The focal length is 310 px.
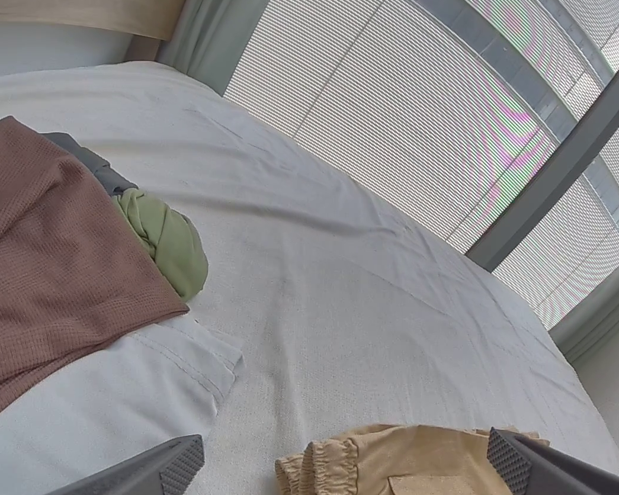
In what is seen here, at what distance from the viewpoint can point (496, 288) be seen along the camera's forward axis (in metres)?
1.111

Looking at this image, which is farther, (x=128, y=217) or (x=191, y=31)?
(x=191, y=31)

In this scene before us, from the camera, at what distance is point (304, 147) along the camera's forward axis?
1202 mm

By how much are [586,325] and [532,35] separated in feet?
4.969

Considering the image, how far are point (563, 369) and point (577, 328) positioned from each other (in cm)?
75.1

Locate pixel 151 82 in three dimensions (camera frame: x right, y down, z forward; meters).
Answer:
(-0.414, -0.438, 0.722)

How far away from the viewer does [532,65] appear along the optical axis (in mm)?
989

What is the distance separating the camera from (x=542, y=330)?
3.550ft

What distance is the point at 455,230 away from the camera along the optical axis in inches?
52.94

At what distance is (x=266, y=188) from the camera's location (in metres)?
0.570

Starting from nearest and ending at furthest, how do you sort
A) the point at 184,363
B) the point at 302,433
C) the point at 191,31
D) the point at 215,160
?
the point at 184,363, the point at 302,433, the point at 215,160, the point at 191,31

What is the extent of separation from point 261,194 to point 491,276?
1.194 meters

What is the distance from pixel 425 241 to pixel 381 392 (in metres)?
0.740

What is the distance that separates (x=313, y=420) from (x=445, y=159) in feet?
4.024

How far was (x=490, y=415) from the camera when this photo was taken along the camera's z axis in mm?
373

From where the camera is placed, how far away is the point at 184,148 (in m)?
0.515

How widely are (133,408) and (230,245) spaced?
0.248 metres

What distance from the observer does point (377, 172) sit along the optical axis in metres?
1.238

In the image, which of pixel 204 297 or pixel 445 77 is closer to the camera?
pixel 204 297

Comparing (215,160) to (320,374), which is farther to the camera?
(215,160)

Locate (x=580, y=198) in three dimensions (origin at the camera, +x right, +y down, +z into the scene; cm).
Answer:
(126.8, -27.4, 113.1)

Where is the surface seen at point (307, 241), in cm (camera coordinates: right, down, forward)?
(-0.4, -0.9, 49.3)

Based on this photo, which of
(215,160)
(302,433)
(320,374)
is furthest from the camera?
(215,160)
